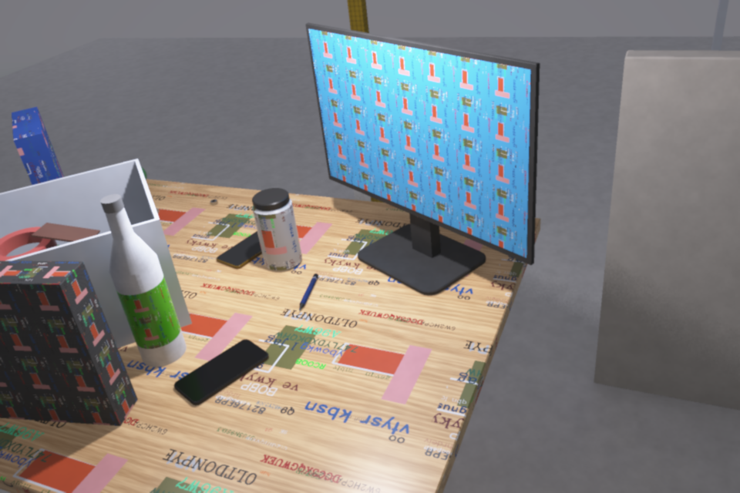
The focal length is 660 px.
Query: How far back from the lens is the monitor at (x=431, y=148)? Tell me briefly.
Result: 3.7 feet.
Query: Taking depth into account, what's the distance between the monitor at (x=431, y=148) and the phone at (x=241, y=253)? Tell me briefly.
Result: 1.6 feet
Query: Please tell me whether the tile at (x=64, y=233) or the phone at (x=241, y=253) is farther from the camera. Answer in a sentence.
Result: The more distant is the phone.
